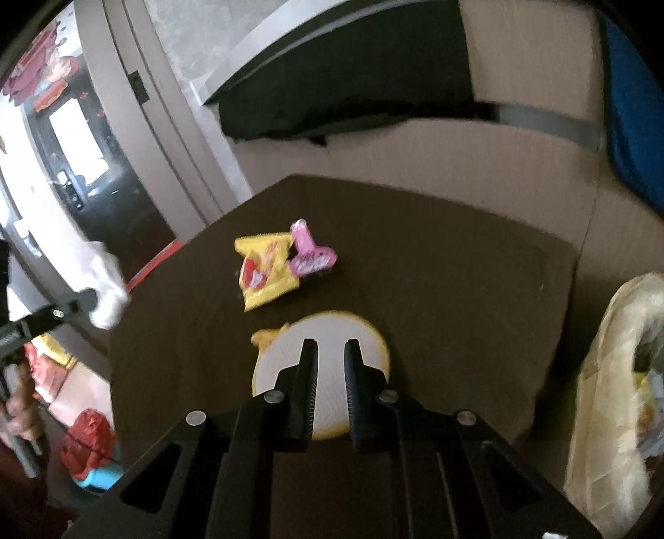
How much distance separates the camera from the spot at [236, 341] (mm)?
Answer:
Close to 245 millimetres.
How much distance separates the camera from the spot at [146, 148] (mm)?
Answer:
Close to 587 millimetres.
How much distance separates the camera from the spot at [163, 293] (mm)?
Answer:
Close to 363 millimetres.
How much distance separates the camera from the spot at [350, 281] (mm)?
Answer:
Close to 260 millimetres.
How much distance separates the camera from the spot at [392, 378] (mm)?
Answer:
Close to 176 millimetres.
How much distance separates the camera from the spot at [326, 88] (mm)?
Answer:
Close to 298 millimetres.
